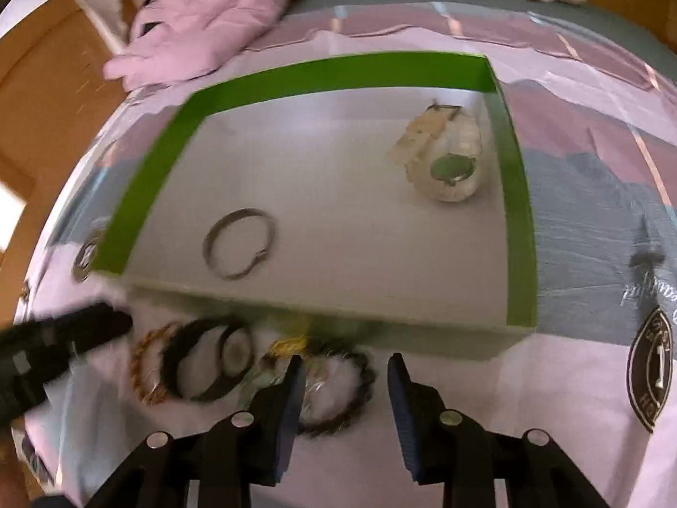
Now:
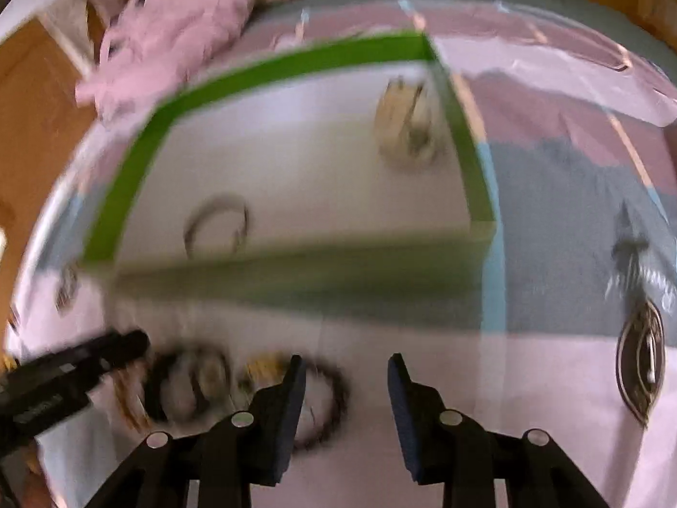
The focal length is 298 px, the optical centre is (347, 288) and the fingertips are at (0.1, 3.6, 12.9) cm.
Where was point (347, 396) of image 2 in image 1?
[371, 377]
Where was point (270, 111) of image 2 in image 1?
[305, 113]
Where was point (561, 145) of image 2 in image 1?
[588, 158]
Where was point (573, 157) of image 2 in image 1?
[599, 171]
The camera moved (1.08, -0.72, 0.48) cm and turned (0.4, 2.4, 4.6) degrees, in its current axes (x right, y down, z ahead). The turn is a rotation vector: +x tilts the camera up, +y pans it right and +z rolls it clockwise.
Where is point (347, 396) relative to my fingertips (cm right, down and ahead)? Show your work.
In image 1: (371, 377)
Lens distortion: small
Corrected for the turn = (371, 377) rotated by (-0.4, -2.4, -4.6) degrees = (366, 377)
Shift in x = 366 - 347 = 19 px
Pixels from centre = 366 - 347 = 19 px
Depth = (focal length · move right - pixels from centre · move ahead) / shift = (298 · 1.08 - 19 · 0.48) / 19 = (321.84 - 9.12) / 19 = 312.72 / 19 = 16.5 cm
Right of the camera ≈ -0.1 cm
Down from the camera ≈ 6.3 cm
Offset = (right, down, depth) - fingertips = (-0.1, 6.3, 16.5) - (0.1, 3.6, 12.9) = (-0.2, 2.7, 3.6) cm
If I closed now, would that point be between the fingertips? no
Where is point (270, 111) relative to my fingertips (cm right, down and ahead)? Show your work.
In image 1: (305, 113)
Lens distortion: too large to triangulate
Depth by eye ≈ 24.7 cm
Right of the camera ≈ -7.6 cm
Down from the camera ≈ -17.3 cm
Offset = (right, down, depth) - fingertips = (-7.6, -17.3, 24.7) - (0.1, 3.6, 12.9) = (-7.7, -20.9, 11.8) cm
If I closed now, would that point be between the fingertips? no
